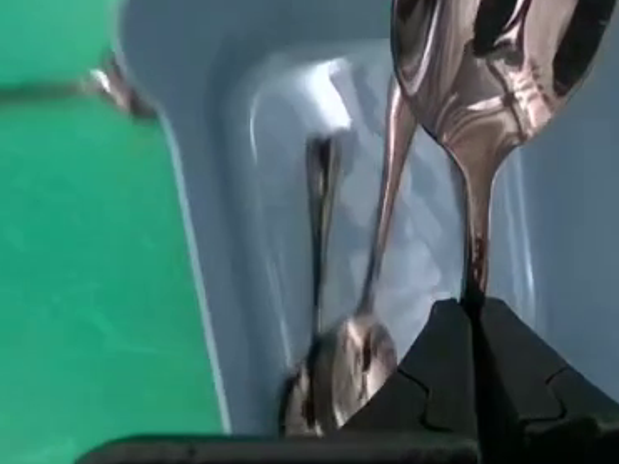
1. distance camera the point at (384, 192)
It's roughly 0.297 m from the lens.
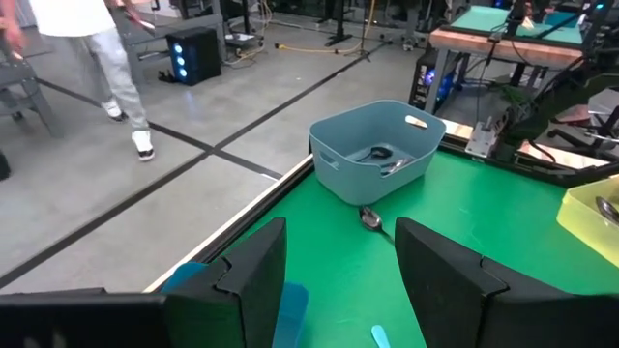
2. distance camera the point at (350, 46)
It's roughly 4.251 m from the lens.
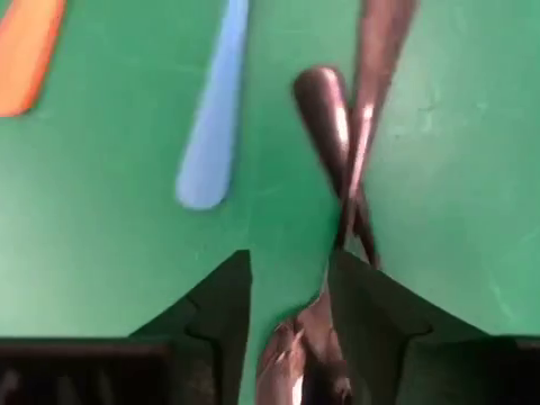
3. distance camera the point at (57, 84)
It's roughly 0.133 m from the lens.
